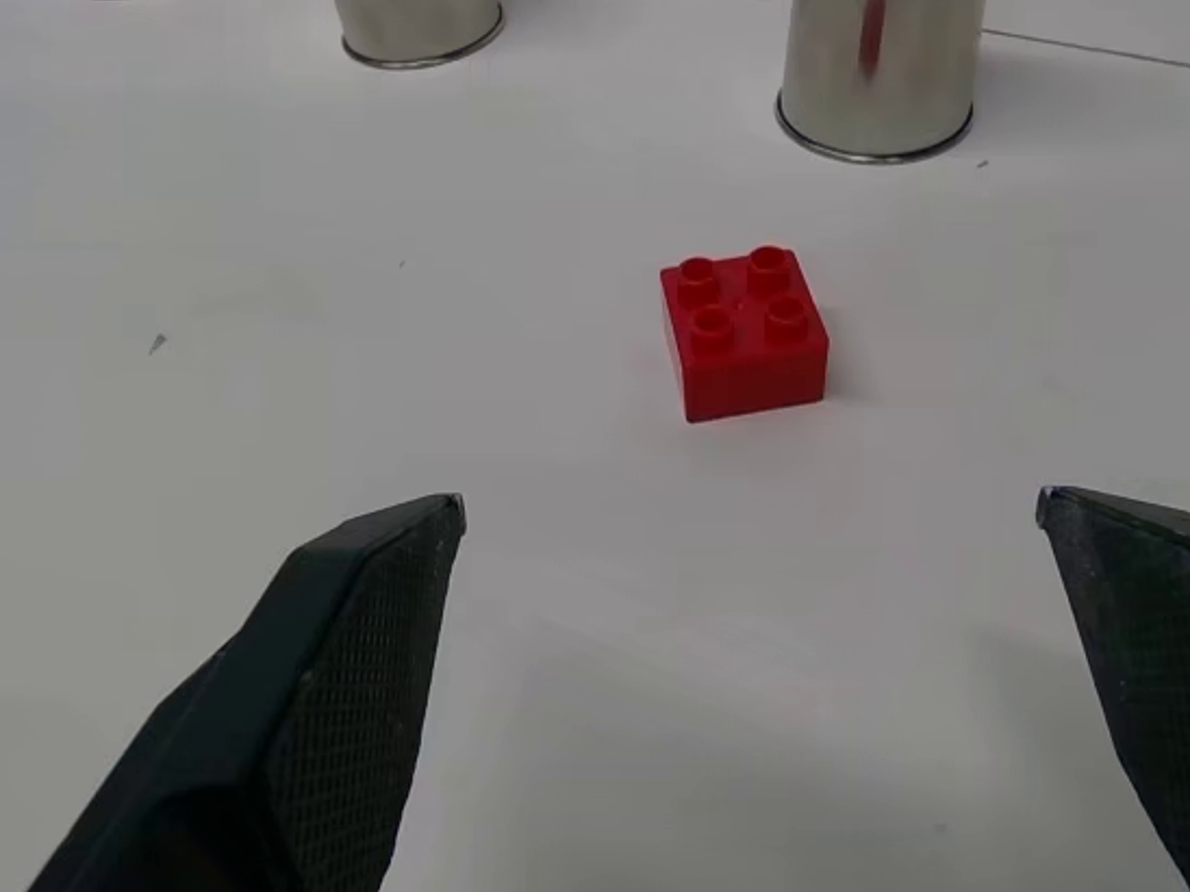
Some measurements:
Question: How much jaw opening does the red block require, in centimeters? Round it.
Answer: To fit around the red block, the fingers should spread 3 cm.

